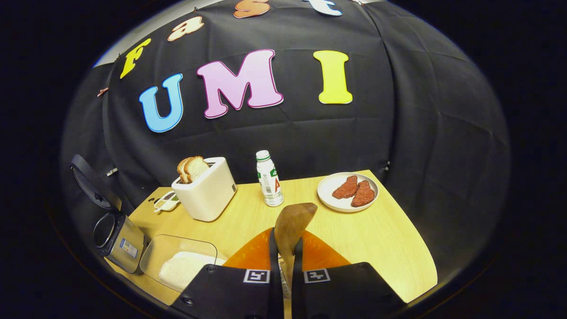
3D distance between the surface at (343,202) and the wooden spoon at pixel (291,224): 36 cm
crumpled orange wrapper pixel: Not in the image
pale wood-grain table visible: Yes
